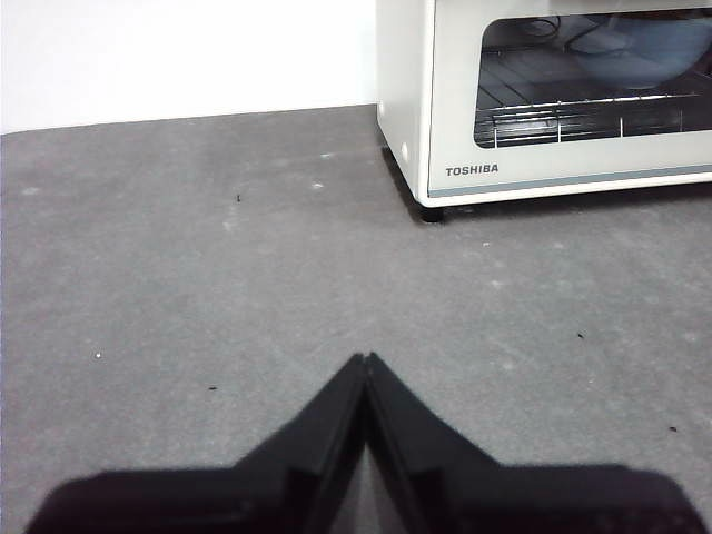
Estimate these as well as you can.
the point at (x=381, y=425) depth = 9 centimetres
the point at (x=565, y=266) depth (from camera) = 37 centimetres
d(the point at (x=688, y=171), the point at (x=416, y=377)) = 30 centimetres
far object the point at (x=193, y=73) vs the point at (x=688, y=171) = the point at (x=193, y=73)
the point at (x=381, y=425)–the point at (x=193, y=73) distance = 65 centimetres
